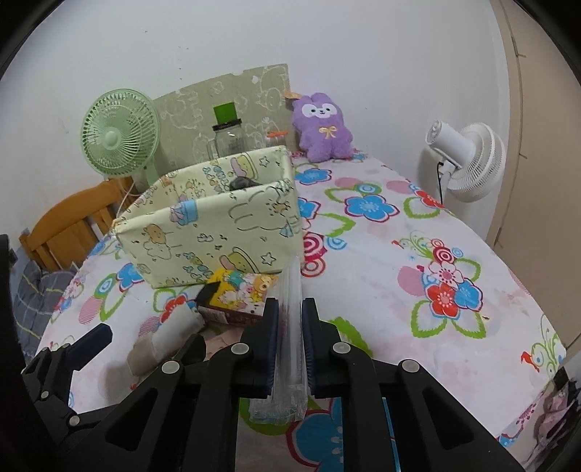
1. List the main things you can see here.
Two fans, a box, a plush toy, a bottle, a flowered tablecloth, a wooden chair
2. Tell me the distance between the camera and the surface at (326, 217). Answer in cm. Return JSON.
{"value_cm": 30.2}
3. am i right that the round table at pixel (418, 262) is further from camera than the white fan at pixel (468, 159)
Return JSON.
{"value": false}
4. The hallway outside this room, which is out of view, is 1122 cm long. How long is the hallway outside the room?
1122 cm
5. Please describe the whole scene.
A table with a colourful flowered cloth stands in a room with pale walls. A large patterned box sits on it with smaller items in front, and a plush toy and a bottle are towards the back. There is a fan on either side, a wooden chair at the left, and dark gripper parts reach in from the bottom.
6. Tell me if the purple plush at pixel (321, 125) is farther away than the surface at (276, 226). Return JSON.
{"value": true}
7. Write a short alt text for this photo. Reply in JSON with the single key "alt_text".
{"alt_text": "A robot gripper reaching over a flowered table with a box and other household items on it"}
